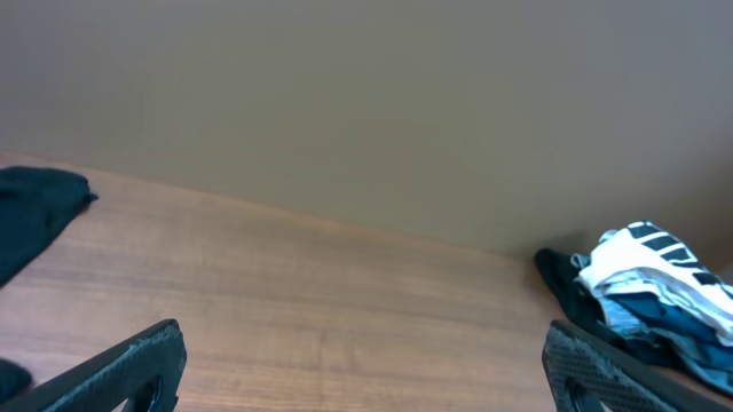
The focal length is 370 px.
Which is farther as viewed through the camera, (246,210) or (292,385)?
(246,210)

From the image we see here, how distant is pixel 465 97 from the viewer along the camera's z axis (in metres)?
0.58

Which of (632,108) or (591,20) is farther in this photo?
(632,108)

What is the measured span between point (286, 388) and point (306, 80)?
40.2 centimetres

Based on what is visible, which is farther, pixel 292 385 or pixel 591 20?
pixel 591 20

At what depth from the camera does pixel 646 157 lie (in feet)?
2.21

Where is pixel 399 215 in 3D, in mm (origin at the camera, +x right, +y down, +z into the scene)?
(58, 16, 674)

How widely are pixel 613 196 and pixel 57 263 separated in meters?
0.86

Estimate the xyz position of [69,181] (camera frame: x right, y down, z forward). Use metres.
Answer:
(-0.391, -0.033, 0.482)

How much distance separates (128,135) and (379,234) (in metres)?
0.42

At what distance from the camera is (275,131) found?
56.8 cm

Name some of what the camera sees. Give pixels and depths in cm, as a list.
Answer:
- light blue garment (620, 317): 56.4 cm
- white black-striped garment (647, 258): 56.3 cm
- limp black fabric garment (34, 195): 43.8 cm
- plain beige wall (367, 104): 56.5 cm

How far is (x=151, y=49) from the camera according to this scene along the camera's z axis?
1.616 feet

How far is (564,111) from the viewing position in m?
0.61

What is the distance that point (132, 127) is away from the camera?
0.54m

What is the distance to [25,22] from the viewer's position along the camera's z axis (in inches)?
18.13

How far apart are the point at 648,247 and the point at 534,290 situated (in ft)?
0.62

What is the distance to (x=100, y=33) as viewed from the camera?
477 mm
